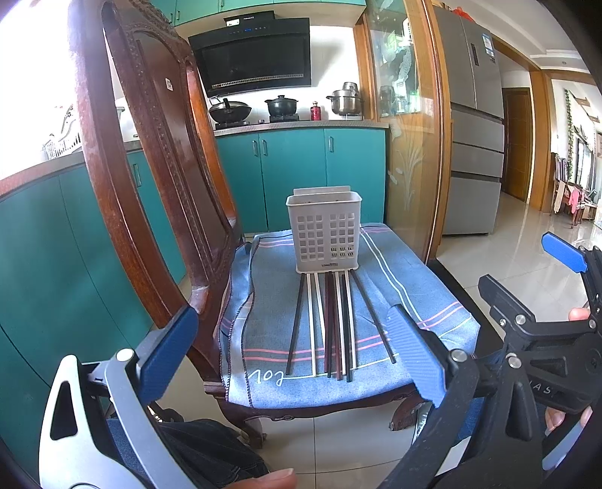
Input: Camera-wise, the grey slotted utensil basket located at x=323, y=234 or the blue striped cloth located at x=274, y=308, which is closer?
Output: The blue striped cloth
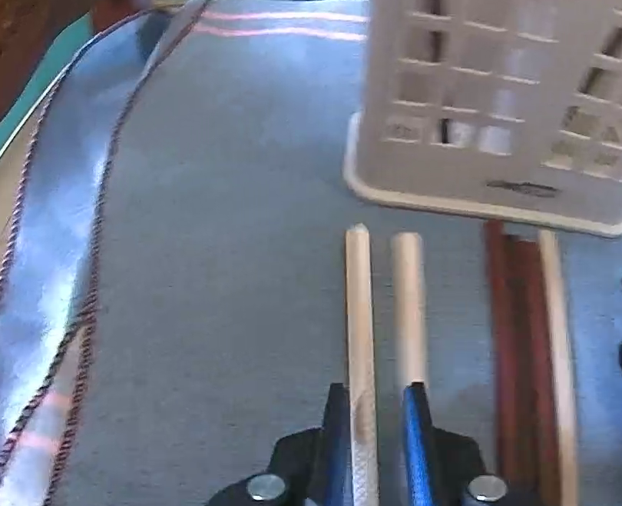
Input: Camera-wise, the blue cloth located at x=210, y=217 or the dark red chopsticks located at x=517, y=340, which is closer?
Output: The dark red chopsticks
